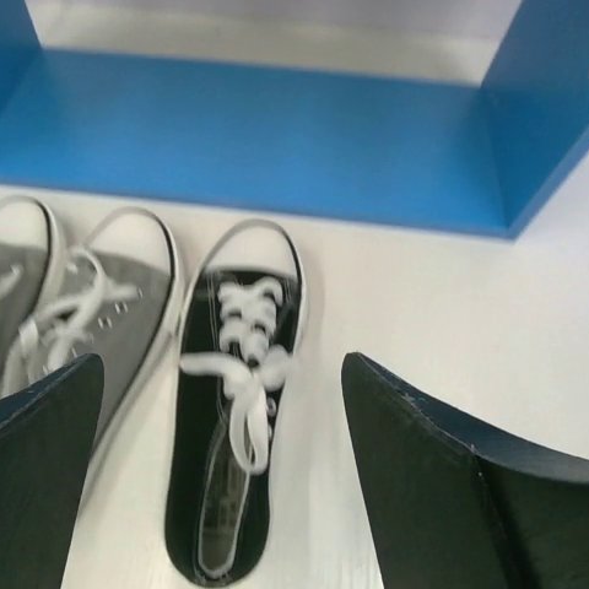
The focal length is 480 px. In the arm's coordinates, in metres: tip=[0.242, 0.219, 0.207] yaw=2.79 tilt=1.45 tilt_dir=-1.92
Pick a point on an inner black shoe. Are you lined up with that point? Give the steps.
Inner black shoe: at (243, 322)
Where the gripper would land if it went straight down: (230, 465)
Error right in the image ≈ 0.008 m
Error up in the image ≈ 0.088 m
Image right, in the arm's axes = (cos(yaw), sin(yaw)) = (cos(2.79), sin(2.79)) = (-0.939, 0.344)
Image up, in the arm's axes = (-sin(yaw), cos(yaw)) = (-0.344, -0.939)
Move = error right × image right + error up × image up = 0.008 × (-0.939, 0.344) + 0.088 × (-0.344, -0.939) = (-0.038, -0.080) m
Target = tip + move = (0.242, 0.219) + (-0.038, -0.080) = (0.204, 0.139) m
Distance to move = √((-0.038)² + (-0.080)²) = 0.089 m
Lined up (within 0.02 m)? 0.089 ≥ 0.02, so no
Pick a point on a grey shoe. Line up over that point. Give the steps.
Grey shoe: at (115, 312)
Where the gripper would land if it went straight down: (230, 465)
Error right in the image ≈ -0.077 m
Error up in the image ≈ 0.104 m
Image right, in the arm's axes = (cos(yaw), sin(yaw)) = (cos(2.79), sin(2.79)) = (-0.939, 0.344)
Image up, in the arm's axes = (-sin(yaw), cos(yaw)) = (-0.344, -0.939)
Move = error right × image right + error up × image up = -0.077 × (-0.939, 0.344) + 0.104 × (-0.344, -0.939) = (0.037, -0.124) m
Target = tip + move = (0.242, 0.219) + (0.037, -0.124) = (0.279, 0.095) m
Distance to move = √(0.037² + (-0.124)²) = 0.129 m
Lined up before moving (within 0.02 m)? 0.129 ≥ 0.02, so no
